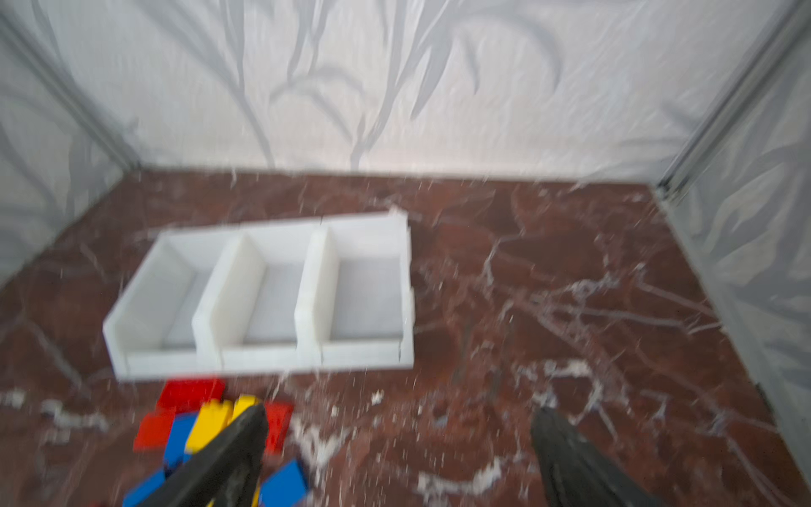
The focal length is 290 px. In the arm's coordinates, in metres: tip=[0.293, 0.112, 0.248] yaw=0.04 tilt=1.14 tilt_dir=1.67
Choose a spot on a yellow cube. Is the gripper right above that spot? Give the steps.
Yellow cube: at (215, 412)
Where the gripper would land: (421, 470)
Offset right in the image ~ -0.216 m
Offset up in the image ~ 0.048 m
Image right, in the arm's axes = (cos(yaw), sin(yaw)) = (cos(0.04), sin(0.04)) = (0.999, 0.040)
Image up, in the arm's axes = (-sin(yaw), cos(yaw)) = (-0.040, 0.999)
Move = offset right * image right + offset up * image up = -0.216 * (0.999, 0.040) + 0.048 * (-0.040, 0.999) = (-0.218, 0.039) m
New position = tip + move = (0.293, 0.112) + (-0.218, 0.039) = (0.075, 0.151) m
Length of the move = sqrt((-0.218)**2 + 0.039**2) = 0.221 m
Lined up (within 0.02 m)? 0.221 >= 0.02, so no
